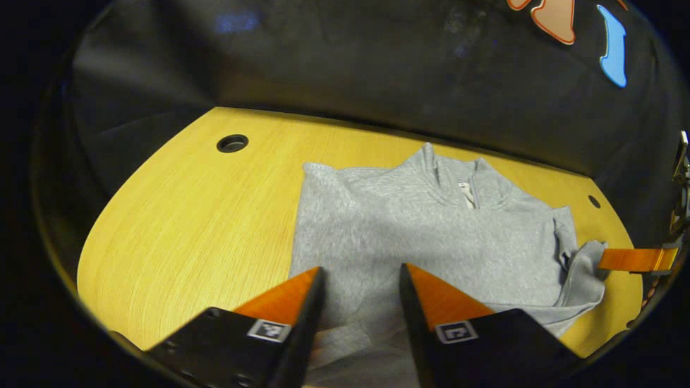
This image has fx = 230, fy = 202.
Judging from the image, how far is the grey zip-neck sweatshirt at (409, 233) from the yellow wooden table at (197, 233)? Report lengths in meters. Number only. 0.207
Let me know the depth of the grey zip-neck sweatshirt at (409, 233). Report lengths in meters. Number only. 0.207
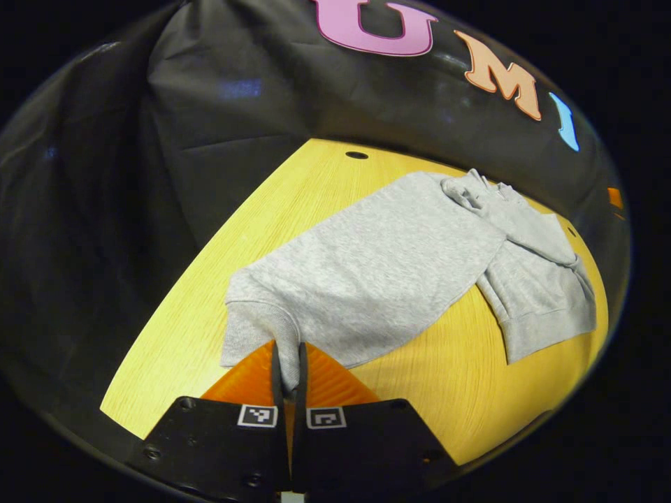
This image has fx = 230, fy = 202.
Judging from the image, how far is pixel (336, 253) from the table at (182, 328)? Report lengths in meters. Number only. 0.153
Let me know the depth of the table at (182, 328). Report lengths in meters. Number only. 0.133
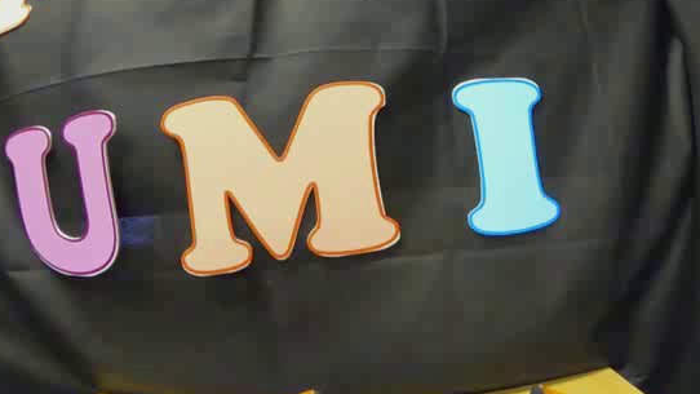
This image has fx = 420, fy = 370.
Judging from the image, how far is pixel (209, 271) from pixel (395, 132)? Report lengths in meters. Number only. 0.422
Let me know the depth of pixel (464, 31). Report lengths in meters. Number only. 0.734
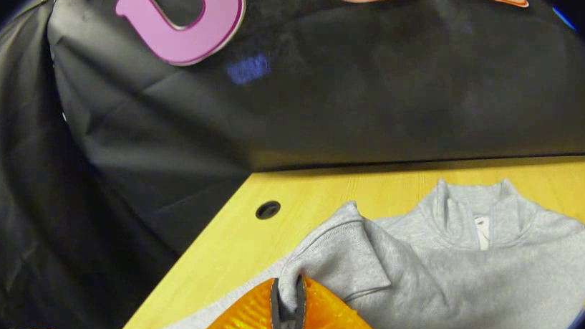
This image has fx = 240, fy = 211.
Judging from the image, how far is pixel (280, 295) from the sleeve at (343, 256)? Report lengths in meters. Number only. 0.049
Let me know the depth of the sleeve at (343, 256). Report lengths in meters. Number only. 0.132
